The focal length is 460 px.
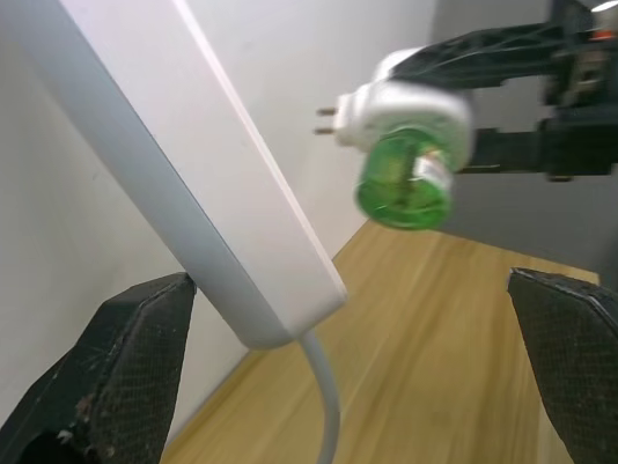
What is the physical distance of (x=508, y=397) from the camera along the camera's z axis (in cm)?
35.7

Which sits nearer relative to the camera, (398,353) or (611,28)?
(611,28)

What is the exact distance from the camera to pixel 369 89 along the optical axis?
0.183 meters

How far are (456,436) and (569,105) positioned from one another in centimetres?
24.9

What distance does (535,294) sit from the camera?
9.1 cm

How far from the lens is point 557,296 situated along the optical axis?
0.082 m

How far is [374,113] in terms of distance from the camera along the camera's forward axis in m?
0.176

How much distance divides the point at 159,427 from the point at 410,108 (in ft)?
0.457

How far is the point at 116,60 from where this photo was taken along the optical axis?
77 millimetres

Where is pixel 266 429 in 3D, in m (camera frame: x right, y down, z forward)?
(-0.030, 0.142, 0.324)

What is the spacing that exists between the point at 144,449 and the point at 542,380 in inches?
2.89

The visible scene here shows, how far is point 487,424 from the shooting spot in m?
0.335

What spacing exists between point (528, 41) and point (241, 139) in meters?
0.136

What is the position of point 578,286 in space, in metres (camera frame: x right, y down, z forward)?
(0.049, 0.010, 0.081)

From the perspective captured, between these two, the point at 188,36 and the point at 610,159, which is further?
the point at 610,159

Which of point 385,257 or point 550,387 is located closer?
point 550,387

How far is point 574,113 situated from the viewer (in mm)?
172
